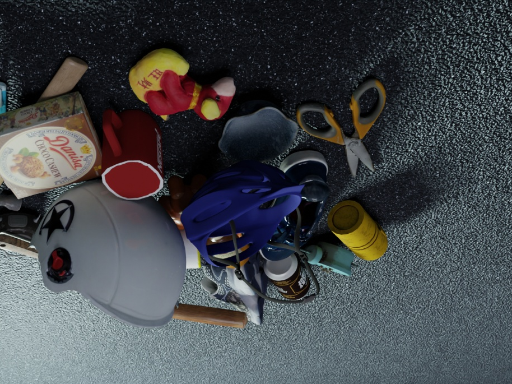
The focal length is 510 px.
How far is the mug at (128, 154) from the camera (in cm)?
72.3
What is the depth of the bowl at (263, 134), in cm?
73.3
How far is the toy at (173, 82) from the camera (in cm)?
67.2
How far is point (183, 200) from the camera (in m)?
0.854
